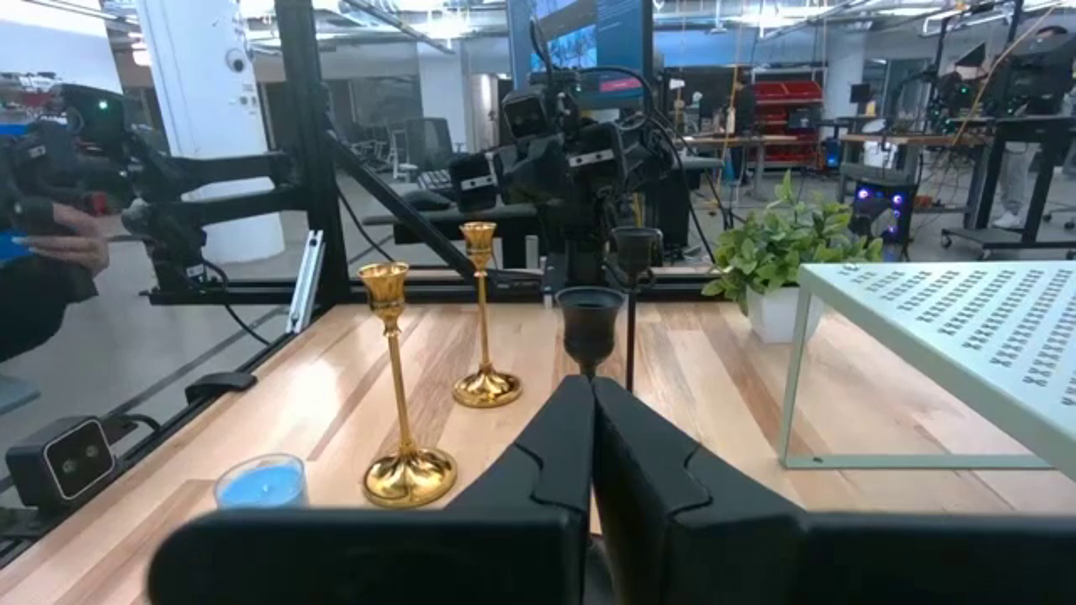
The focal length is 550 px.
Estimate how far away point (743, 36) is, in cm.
406.1
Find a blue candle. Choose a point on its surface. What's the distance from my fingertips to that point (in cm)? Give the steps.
Where the fingertips would meet: at (593, 400), depth ≈ 10.9 cm
Blue candle: at (263, 484), depth ≈ 33.8 cm
Forward = object depth − fingertip depth = 33.8 − 10.9 = 22.9 cm
Right of the fingertips ≈ -18.2 cm
Down from the fingertips ≈ 9.1 cm
Straight-line distance = √(forward² + right² + down²) = √(22.9² + (-18.2)² + 9.1²) = 30.6 cm
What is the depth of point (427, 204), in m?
1.11
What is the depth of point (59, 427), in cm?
38.3
